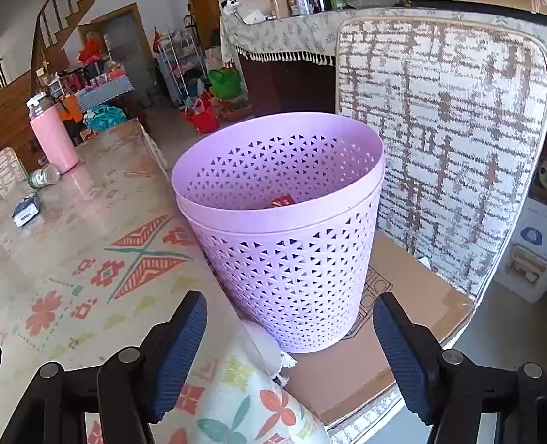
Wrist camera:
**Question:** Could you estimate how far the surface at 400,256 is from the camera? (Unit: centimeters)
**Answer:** 47.1 centimeters

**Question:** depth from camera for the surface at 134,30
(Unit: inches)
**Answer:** 149.5 inches

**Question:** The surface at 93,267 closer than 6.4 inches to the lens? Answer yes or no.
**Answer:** no

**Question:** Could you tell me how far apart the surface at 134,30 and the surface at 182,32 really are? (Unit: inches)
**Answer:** 54.7 inches

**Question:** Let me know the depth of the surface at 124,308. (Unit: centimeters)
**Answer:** 19.9 centimeters

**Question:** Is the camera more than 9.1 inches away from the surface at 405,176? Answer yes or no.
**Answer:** yes

